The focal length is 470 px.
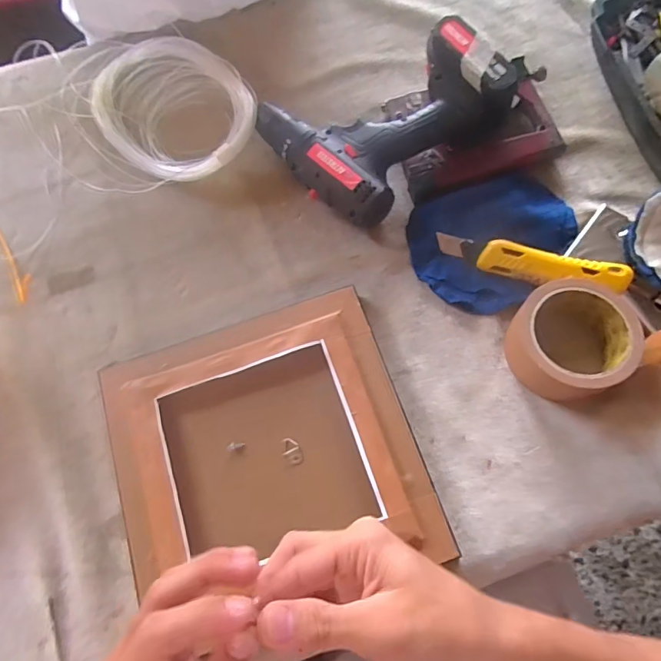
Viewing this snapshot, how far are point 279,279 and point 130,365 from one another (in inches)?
6.41

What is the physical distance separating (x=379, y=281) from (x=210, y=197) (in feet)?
0.68

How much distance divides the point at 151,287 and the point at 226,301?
0.08 meters

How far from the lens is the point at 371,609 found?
0.716 ft

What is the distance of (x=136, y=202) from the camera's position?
50.8 cm

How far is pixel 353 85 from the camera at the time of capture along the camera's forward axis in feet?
1.83

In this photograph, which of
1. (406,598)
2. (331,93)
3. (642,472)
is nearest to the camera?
(406,598)

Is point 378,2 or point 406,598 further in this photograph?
point 378,2

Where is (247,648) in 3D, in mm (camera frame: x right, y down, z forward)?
(-37, 143, 209)

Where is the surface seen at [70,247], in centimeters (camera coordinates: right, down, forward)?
(-27.3, -8.8, 49.0)

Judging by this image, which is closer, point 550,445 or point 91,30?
point 550,445

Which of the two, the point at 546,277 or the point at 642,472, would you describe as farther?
the point at 546,277

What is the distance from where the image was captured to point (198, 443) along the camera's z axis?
404mm

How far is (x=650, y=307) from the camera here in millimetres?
436

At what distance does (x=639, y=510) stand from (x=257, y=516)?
31.6 centimetres

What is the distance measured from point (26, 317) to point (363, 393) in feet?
1.14

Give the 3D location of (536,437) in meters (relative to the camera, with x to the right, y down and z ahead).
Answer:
(0.180, 0.093, 0.406)

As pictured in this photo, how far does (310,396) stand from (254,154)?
0.28m

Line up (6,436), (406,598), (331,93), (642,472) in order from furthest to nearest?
1. (331,93)
2. (6,436)
3. (642,472)
4. (406,598)

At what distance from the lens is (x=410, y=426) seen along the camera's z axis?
0.42 metres

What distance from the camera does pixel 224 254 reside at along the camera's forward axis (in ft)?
1.60

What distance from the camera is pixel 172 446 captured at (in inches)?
15.68

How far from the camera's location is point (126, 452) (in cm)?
40.0
